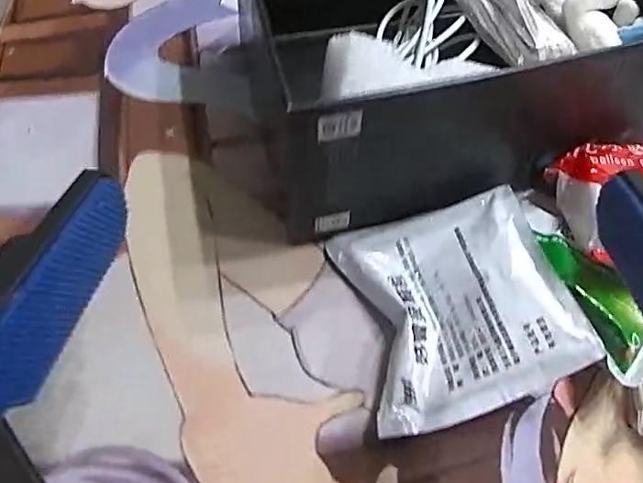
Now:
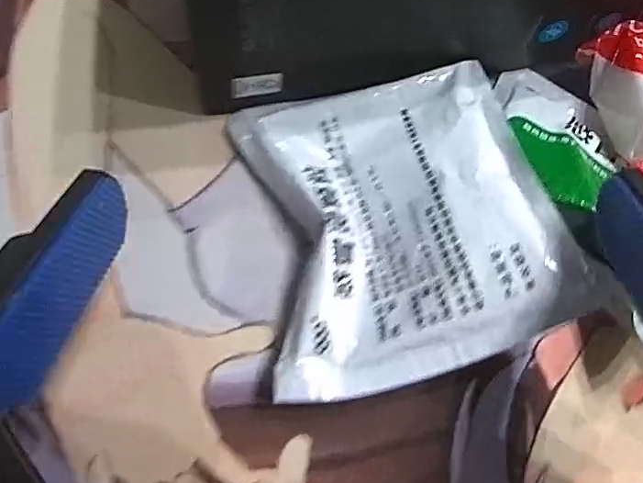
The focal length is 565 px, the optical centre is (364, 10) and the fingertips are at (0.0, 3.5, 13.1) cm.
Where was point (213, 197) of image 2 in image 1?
[309, 304]
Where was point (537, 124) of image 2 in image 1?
[538, 231]
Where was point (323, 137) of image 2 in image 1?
[398, 253]
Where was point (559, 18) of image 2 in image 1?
[550, 150]
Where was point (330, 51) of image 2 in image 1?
[387, 192]
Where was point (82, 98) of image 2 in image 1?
[191, 239]
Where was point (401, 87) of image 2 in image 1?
[451, 212]
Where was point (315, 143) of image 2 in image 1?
[394, 258]
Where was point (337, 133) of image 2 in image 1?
[408, 250]
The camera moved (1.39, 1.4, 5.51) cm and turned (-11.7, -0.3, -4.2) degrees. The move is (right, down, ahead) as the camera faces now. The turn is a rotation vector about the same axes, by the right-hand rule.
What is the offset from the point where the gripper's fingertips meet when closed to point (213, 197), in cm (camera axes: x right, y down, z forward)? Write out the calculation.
Match in image 1: (309, 304)
Lens distortion: significant, but it mostly cancels in the depth
With the camera's turn undone = (309, 304) rotated by (11.7, 0.3, 4.2) degrees = (300, 166)
Shift in x = 300 - 213 = 87 px
Pixels from centre = 300 - 364 = -64 px
Depth = (focal length * move right - pixels from centre * move ahead) / shift = (565 * 1.39 - (-64) * 5.51) / 87 = (785.35 - (-352.64)) / 87 = 1137.99 / 87 = 13.1 cm
Right of the camera ~ -3.7 cm
Down from the camera ~ 4.6 cm
From the fingertips = (right, down, depth) - fingertips = (-3.7, 4.6, 13.1) - (0.0, 3.5, 13.1) = (-3.7, 1.1, 0.0) cm
Between the fingers? maybe
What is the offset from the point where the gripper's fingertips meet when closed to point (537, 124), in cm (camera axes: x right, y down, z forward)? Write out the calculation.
Match in image 1: (538, 231)
Lens distortion: too large to triangulate
Depth by eye ~ 15.0 cm
Right of the camera ~ 4.8 cm
Down from the camera ~ 3.2 cm
From the fingertips = (right, down, depth) - fingertips = (4.8, 3.2, 15.0) - (0.0, 3.5, 13.1) = (4.8, -0.3, 1.9) cm
Between the fingers? no
